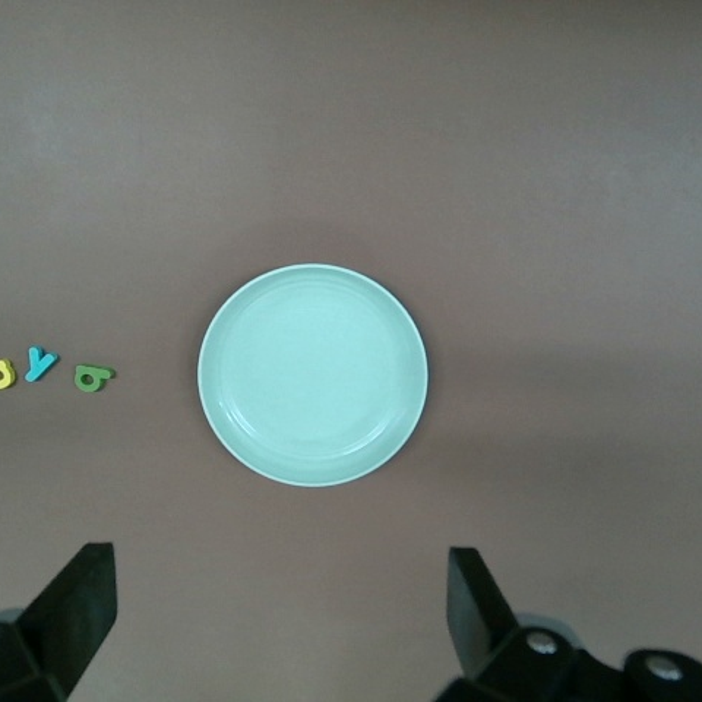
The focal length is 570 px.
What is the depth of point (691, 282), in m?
0.490
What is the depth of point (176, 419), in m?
0.528
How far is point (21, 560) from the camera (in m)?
0.566
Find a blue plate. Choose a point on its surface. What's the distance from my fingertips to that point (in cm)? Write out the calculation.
Where the fingertips would meet: pixel (286, 559), depth ≈ 16.4 cm
Blue plate: pixel (312, 372), depth ≈ 51.2 cm
Forward = object depth - fingertip depth = 51.2 - 16.4 = 34.8 cm
Right of the fingertips ≈ 0.0 cm
Down from the fingertips ≈ -4.3 cm
Straight-line distance = √(forward² + right² + down²) = √(34.8² + 0.0² + (-4.3)²) = 35.1 cm
